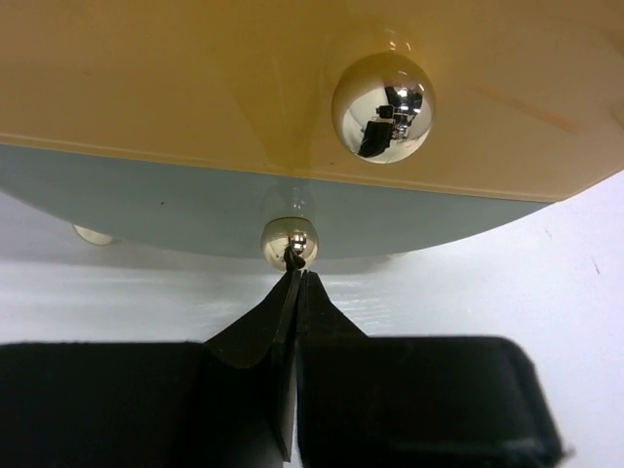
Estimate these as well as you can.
Which has the lower depth value, point (131, 173) or point (207, 87)?

point (207, 87)

Q: distance between point (101, 266) and point (545, 384)?

25.9 cm

Under 12 cm from the camera, point (367, 242)?

no

In the actual world, point (131, 173) is how far from point (45, 18)?

4.7 cm

Let me know the depth of point (45, 18).

7.0 cm

What depth does the camera see point (39, 163) at?

10.3 cm

I'd like the distance from the camera to point (545, 384).

23.0 cm

From where this photo was taken, how far away is point (101, 266)?

18.4 cm

